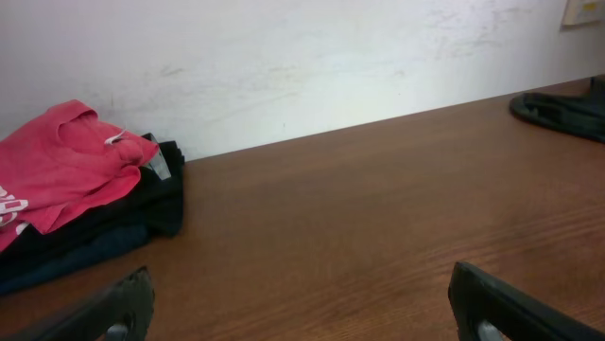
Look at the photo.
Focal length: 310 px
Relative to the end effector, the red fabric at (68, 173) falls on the left.
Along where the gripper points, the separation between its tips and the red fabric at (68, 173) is 10.2 in.
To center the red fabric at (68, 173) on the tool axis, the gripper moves 11.2 in left and 3.7 in down.
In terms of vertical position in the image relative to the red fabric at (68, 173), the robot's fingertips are further down.
